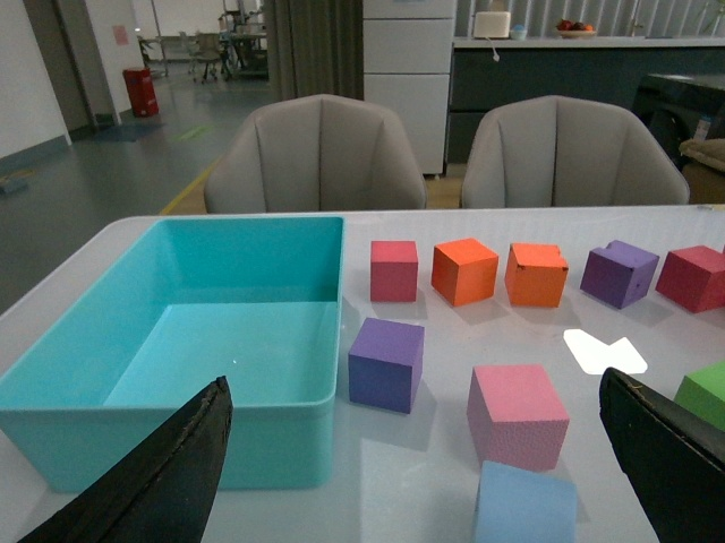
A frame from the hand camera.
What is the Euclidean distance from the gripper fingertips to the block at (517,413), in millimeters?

Around 271 mm.

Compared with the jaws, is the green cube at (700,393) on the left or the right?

Right.

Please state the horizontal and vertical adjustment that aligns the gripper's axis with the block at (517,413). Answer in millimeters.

Right: 107 mm and down: 187 mm.

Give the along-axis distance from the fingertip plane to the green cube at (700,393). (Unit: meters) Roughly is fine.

Around 0.19 m.

